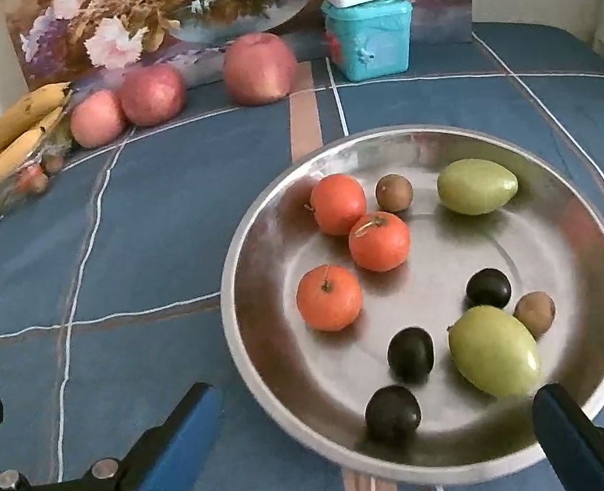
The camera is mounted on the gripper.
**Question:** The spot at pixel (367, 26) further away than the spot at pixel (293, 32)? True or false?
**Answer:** false

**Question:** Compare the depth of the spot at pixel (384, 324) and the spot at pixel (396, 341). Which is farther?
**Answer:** the spot at pixel (384, 324)

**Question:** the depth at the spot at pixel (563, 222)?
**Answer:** 20 centimetres

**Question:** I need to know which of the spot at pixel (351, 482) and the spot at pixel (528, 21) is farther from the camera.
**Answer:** the spot at pixel (528, 21)

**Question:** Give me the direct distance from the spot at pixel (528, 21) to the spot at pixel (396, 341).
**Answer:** 55 centimetres

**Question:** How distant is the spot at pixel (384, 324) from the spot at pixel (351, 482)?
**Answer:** 9 centimetres

